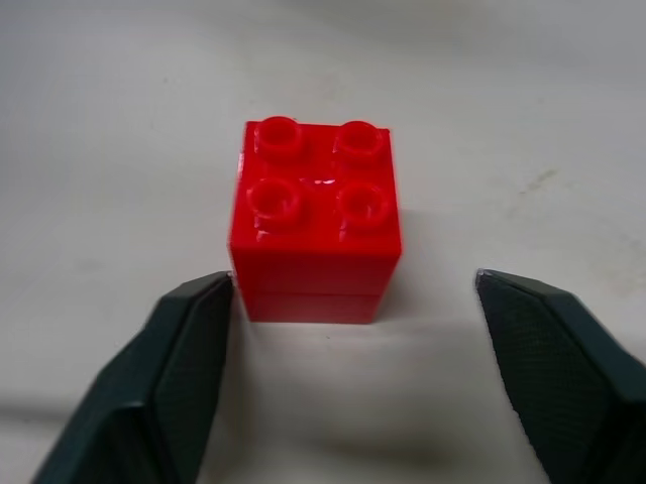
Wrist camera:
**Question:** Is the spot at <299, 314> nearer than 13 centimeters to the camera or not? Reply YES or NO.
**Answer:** YES

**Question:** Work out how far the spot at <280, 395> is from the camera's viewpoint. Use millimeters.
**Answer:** 91 millimeters from the camera.

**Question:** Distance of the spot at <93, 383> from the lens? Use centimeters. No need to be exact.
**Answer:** About 6 centimeters from the camera.

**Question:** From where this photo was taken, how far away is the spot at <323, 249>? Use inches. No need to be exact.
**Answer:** 3 inches, roughly.

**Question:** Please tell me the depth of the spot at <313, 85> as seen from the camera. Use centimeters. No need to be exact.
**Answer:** Its depth is about 14 centimeters.

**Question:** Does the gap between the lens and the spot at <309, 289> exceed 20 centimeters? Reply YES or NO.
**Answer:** NO

